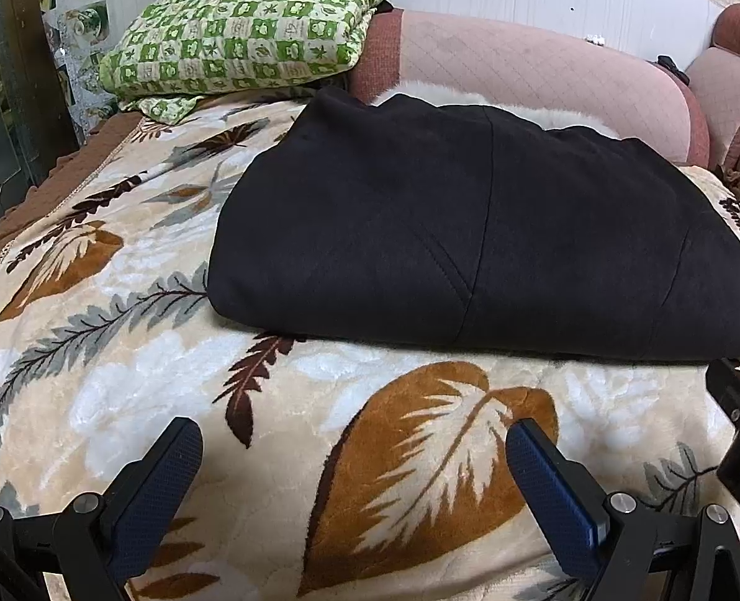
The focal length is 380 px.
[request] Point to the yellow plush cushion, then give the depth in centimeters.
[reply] Not found.
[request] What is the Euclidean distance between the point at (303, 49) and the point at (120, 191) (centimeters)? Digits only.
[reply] 34.3
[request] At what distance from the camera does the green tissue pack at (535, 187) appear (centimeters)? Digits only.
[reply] Green tissue pack not visible.
